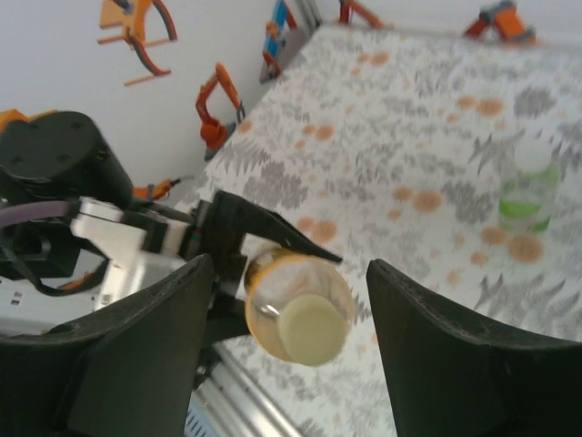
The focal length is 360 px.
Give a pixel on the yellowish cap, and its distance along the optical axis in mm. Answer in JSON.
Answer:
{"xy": [311, 332], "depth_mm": 162}

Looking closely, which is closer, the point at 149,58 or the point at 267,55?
the point at 149,58

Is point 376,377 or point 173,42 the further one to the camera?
point 173,42

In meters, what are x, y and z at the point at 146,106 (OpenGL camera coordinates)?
(-0.307, 0.232, -0.749)

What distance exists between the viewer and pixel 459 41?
677 mm

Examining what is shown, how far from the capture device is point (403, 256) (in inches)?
21.01

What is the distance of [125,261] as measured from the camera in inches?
6.83

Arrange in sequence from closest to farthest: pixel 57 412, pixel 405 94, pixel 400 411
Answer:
pixel 57 412 < pixel 400 411 < pixel 405 94

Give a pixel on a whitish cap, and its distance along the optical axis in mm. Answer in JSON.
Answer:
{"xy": [533, 153], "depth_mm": 363}

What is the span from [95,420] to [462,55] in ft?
2.518

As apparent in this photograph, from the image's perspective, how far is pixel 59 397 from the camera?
57 millimetres

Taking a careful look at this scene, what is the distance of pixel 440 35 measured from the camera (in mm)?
720

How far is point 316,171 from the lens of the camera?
2.242ft

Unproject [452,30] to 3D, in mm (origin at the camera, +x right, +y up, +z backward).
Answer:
(322, 376, -715)

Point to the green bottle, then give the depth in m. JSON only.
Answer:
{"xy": [526, 191], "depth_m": 0.392}

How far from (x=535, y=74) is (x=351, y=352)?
0.531m

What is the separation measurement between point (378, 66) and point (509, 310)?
0.533m

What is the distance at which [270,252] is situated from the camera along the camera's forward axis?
267 millimetres

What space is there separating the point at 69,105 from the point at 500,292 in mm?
765

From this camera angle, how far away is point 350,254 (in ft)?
1.879
